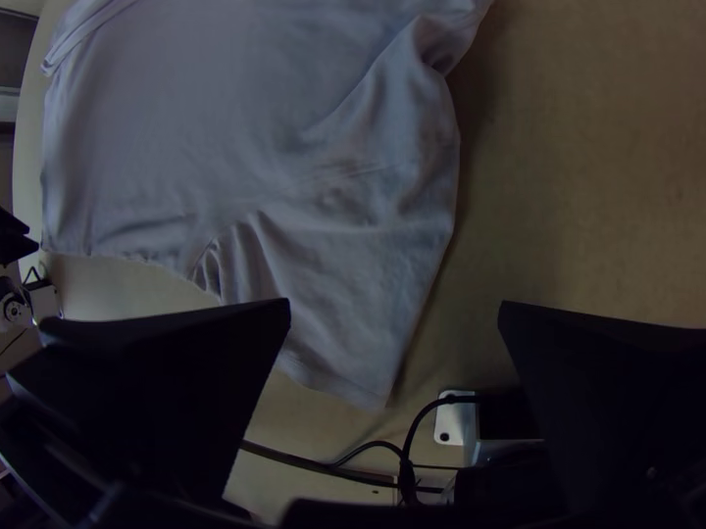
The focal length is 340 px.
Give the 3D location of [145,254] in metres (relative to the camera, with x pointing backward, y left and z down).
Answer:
(-0.277, 0.198, -0.004)

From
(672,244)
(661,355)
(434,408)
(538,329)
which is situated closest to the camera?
(661,355)

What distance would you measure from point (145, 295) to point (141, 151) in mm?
141

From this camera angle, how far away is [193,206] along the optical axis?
0.25m

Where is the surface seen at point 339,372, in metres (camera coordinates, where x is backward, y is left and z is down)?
(-0.242, 0.011, 0.081)

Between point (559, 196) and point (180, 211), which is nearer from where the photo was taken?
point (559, 196)

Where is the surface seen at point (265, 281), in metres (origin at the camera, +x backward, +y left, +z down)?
(-0.242, 0.064, 0.013)

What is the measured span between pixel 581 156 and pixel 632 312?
11.6 cm

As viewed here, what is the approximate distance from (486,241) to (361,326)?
0.327 feet

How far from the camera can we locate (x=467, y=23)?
152 millimetres

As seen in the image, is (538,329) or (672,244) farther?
(672,244)

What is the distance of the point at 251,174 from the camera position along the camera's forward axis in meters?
0.22

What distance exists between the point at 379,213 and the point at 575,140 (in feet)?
0.43

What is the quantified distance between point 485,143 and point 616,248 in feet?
0.36

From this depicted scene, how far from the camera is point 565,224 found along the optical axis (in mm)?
175

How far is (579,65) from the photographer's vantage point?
146mm

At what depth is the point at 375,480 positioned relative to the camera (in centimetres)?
26.7

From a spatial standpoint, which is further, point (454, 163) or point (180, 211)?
point (180, 211)

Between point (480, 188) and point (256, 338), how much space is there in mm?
155

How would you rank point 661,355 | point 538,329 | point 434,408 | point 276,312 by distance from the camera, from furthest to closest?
point 434,408 > point 276,312 > point 538,329 > point 661,355

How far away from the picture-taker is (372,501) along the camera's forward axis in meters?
0.28

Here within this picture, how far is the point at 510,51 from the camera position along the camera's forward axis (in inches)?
6.25

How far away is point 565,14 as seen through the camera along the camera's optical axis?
0.14 metres
